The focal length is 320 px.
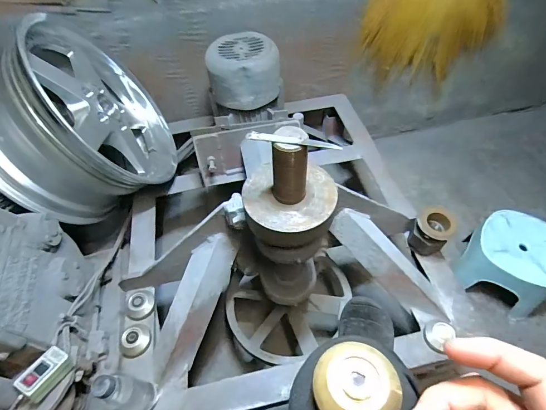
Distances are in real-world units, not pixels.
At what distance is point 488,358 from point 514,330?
91.3 centimetres

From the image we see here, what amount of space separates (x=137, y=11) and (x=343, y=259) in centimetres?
89.1

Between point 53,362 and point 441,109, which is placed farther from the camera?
point 441,109

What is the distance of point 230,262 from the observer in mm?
654

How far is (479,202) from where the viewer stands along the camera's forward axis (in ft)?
3.721

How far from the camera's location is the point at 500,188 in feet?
3.773

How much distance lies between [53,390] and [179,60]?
2.731 feet

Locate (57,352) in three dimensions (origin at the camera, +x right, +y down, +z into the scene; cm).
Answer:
(-39.3, 27.0, 59.1)

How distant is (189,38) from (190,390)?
86.7cm

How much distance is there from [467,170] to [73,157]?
1241mm

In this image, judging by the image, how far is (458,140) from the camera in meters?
1.253

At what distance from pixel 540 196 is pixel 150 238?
1.271 m

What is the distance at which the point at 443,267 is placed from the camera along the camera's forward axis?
0.718 meters

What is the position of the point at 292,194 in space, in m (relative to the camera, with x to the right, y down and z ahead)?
(0.028, -0.015, 0.465)

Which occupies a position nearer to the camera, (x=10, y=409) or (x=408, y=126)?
(x=10, y=409)

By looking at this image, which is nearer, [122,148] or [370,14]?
[122,148]

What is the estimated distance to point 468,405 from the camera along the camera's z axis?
17.6 cm

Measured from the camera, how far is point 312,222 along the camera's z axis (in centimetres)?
45.2

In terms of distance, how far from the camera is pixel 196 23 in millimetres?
888

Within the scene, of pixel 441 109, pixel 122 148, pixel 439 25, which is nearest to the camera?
pixel 122 148

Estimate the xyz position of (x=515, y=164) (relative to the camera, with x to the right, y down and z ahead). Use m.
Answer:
(0.882, -0.149, 1.182)

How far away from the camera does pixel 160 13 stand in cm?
83.1

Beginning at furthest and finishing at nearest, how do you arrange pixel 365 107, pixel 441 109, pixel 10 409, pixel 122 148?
pixel 441 109 > pixel 365 107 > pixel 122 148 > pixel 10 409
